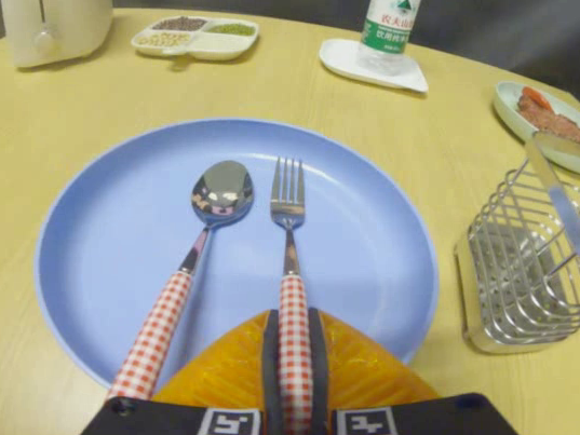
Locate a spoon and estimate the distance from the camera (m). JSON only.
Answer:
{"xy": [188, 270], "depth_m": 0.168}

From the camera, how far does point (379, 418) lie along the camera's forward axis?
2.74 inches

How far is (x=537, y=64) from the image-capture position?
1.813 feet

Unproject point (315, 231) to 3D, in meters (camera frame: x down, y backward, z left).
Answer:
(0.010, -0.222, -0.016)

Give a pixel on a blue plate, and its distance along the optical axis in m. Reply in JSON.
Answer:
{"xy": [118, 248], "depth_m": 0.190}

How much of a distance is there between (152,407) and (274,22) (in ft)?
2.076

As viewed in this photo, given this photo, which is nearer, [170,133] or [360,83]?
[170,133]

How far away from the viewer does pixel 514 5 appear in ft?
1.533

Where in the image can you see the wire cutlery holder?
(539, 259)

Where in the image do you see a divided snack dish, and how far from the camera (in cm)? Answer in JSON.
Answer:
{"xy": [196, 37], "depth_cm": 39.3}

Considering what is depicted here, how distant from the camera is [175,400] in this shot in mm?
84

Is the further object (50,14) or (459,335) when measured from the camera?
(50,14)

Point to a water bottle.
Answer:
(395, 2)

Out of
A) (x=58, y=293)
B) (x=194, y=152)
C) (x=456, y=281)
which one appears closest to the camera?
(x=58, y=293)

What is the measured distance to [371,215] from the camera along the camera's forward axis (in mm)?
227

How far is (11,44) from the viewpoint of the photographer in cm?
28.2

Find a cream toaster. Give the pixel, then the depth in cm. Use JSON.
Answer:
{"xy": [56, 3], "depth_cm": 26.2}

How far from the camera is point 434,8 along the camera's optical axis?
52.2 cm

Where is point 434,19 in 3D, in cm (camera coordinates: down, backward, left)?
(-43.2, -54.3, -28.5)

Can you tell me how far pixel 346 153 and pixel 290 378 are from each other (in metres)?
0.181

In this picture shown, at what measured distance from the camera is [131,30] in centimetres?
44.0

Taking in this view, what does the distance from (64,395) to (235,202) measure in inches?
6.66

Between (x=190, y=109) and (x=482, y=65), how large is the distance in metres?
0.568
